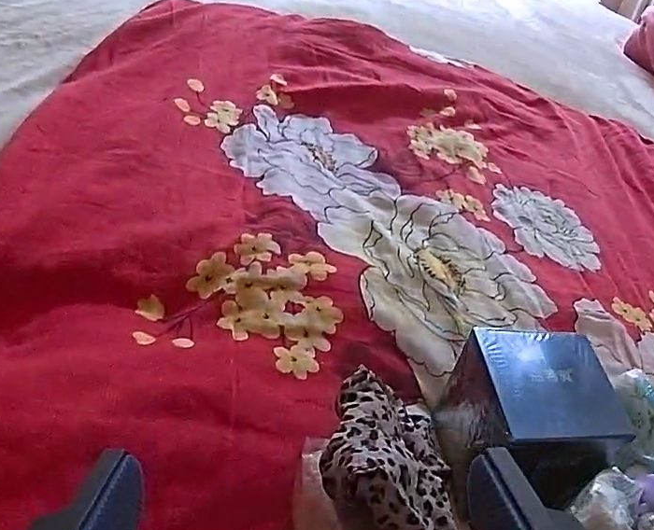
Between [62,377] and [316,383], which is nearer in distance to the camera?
[62,377]

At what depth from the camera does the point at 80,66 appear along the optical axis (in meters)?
0.47

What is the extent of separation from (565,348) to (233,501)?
0.613 ft

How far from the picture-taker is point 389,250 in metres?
0.39

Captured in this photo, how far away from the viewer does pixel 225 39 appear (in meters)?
0.55

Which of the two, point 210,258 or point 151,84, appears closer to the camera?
point 210,258

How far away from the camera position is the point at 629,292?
44.2 centimetres

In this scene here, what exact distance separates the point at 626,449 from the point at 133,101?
43.1cm

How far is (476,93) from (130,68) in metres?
0.37

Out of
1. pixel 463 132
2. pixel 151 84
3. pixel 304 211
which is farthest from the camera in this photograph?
pixel 463 132

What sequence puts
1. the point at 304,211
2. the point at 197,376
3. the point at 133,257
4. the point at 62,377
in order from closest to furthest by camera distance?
1. the point at 62,377
2. the point at 197,376
3. the point at 133,257
4. the point at 304,211

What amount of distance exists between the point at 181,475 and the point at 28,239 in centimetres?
16.4

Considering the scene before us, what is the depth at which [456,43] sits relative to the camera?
790 mm

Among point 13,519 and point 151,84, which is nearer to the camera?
point 13,519

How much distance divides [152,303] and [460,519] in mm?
206

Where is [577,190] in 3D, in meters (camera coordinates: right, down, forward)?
(0.257, -0.079, 0.548)

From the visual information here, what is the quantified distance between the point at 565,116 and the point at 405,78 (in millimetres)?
249

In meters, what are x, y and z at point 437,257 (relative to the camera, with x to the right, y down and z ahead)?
(0.079, -0.006, 0.407)

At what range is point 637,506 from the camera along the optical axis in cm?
23.2

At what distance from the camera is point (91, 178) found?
0.35 metres

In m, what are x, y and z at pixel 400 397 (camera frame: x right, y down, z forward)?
(0.042, 0.075, 0.316)

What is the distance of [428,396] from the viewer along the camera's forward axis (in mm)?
326

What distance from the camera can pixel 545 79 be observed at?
78.9cm
